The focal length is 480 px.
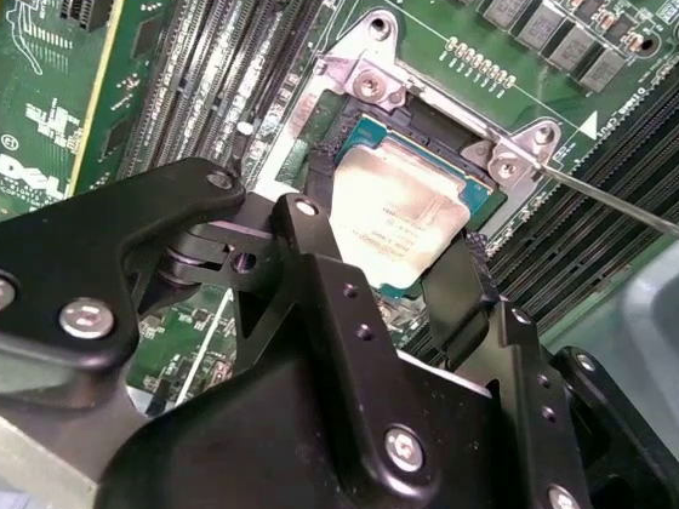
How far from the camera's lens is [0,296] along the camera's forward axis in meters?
0.059

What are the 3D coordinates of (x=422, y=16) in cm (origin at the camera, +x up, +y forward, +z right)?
(6.1, 12.1, 2.1)

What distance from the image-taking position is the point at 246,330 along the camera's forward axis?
0.111 meters

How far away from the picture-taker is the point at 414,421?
6.6cm

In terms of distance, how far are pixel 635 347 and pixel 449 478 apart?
0.118m

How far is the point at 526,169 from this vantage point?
139 mm

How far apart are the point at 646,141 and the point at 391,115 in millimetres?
74

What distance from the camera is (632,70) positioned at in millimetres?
125

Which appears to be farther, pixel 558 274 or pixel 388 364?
pixel 558 274

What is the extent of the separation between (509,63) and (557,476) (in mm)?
102

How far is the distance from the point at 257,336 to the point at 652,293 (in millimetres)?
137

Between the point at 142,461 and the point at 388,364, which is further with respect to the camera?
the point at 388,364

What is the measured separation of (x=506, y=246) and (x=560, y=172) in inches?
1.43

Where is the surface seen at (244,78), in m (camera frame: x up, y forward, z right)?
(0.049, 0.132, -0.026)

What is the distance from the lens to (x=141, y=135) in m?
0.143

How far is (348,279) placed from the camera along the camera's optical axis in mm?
88

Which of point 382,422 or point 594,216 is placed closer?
point 382,422

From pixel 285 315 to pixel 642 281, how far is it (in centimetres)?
13.6

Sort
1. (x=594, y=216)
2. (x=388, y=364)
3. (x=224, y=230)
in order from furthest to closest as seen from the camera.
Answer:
(x=594, y=216), (x=224, y=230), (x=388, y=364)

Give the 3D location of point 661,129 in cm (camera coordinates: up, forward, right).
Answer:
(3.5, 13.2, 9.1)

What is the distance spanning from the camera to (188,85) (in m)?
0.134

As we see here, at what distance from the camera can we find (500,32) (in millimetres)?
122

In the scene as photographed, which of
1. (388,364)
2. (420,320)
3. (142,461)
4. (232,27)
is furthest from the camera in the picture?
(420,320)
